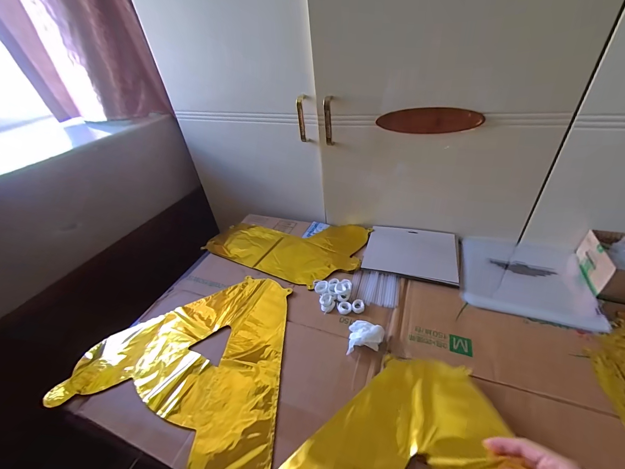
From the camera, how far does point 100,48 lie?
888mm

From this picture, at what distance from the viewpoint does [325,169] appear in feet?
2.312

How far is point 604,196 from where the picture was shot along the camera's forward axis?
0.533 m

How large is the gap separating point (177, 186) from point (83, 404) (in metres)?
0.935

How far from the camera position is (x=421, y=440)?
0.355m

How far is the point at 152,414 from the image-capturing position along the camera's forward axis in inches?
16.55

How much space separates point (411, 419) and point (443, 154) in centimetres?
54.3

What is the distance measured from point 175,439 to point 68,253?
67.4 cm

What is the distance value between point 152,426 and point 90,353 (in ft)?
0.713

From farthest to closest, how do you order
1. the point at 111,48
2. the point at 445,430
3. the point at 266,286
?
1. the point at 111,48
2. the point at 266,286
3. the point at 445,430

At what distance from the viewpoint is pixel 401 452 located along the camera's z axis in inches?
13.74

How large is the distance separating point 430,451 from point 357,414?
0.098 m

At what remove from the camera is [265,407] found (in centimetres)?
41.1

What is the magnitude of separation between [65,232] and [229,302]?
20.44 inches

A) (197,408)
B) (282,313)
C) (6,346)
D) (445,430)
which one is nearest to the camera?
(445,430)

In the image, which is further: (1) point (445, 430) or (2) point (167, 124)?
(2) point (167, 124)

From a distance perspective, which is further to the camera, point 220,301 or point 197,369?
point 220,301

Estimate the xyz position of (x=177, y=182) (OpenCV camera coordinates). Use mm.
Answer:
(-587, -227, 1205)

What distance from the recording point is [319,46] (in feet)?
1.810

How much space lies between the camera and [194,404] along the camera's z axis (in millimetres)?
426

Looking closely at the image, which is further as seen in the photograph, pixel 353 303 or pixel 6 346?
pixel 6 346

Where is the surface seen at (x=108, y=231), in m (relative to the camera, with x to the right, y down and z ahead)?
(-0.667, -0.009, 0.904)

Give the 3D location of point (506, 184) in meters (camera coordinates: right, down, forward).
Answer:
(0.432, -0.111, 0.617)
